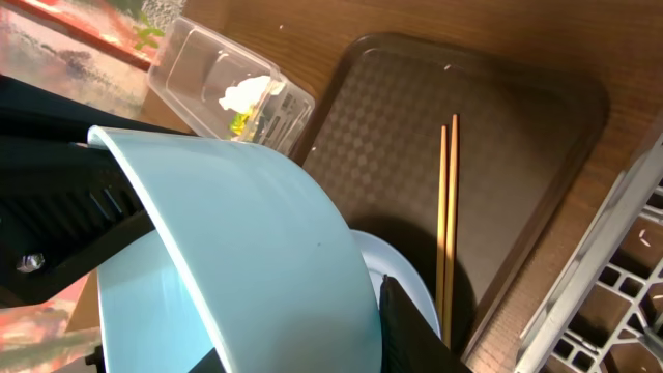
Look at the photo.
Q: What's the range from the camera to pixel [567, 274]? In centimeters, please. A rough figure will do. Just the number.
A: 23
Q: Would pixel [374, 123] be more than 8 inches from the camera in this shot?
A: Yes.
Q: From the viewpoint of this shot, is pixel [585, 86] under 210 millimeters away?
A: No.
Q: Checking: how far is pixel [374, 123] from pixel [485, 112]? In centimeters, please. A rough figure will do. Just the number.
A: 13
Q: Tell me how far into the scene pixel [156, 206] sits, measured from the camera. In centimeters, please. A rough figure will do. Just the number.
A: 6
